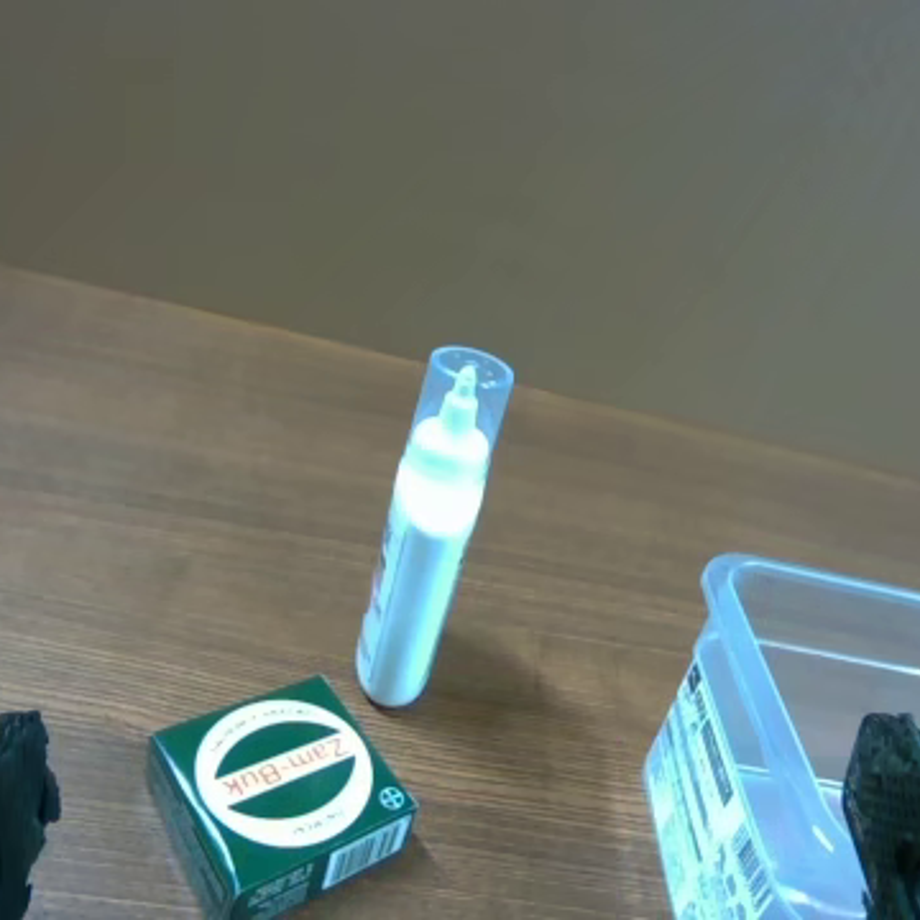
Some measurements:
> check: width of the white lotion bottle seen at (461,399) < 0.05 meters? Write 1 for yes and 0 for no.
1
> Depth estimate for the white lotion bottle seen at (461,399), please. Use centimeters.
I'd say 28.4 centimeters.
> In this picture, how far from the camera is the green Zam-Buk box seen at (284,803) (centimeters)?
It's 25.4 centimeters away.
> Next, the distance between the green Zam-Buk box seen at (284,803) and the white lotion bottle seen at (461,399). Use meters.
It's about 0.140 meters.
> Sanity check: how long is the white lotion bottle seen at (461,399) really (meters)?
It's 0.141 meters long.
